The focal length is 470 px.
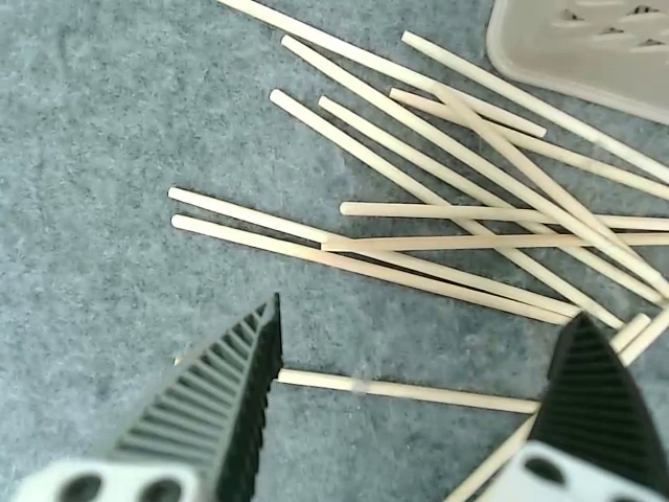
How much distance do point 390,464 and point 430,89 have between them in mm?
158

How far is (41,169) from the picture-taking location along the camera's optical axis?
0.18m

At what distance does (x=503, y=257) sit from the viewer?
0.653 ft

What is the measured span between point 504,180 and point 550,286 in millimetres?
50

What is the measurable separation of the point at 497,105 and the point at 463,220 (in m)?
0.05

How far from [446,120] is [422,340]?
9.1 cm

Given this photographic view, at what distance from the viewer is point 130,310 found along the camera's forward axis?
193mm

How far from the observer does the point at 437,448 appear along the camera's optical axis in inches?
8.14

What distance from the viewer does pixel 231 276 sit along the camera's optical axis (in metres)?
0.19

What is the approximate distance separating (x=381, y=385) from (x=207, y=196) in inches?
4.19

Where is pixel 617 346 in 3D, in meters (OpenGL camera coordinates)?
(0.126, -0.043, -0.206)

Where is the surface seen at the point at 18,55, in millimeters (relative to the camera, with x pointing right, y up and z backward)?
(-116, 72, -179)

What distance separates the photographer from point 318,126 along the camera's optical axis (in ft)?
0.61

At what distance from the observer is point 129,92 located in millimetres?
183

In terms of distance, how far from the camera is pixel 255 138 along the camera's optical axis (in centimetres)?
18.8

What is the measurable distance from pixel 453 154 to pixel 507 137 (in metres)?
0.02

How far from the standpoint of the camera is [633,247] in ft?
0.66

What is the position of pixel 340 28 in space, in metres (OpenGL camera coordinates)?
(0.006, 0.085, -0.186)
